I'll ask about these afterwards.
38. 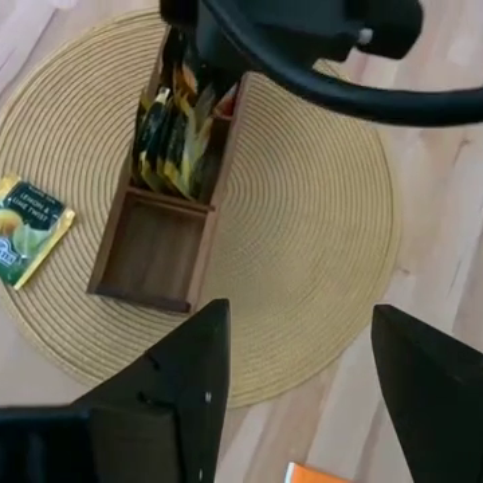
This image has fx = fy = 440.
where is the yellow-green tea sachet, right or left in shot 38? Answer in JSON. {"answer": "left"}
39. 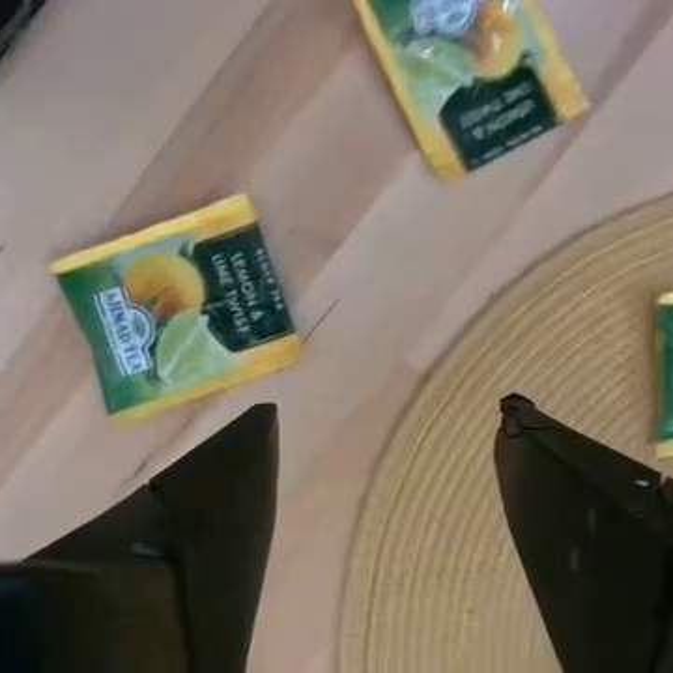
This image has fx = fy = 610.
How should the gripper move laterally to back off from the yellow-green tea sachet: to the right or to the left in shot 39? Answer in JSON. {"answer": "right"}
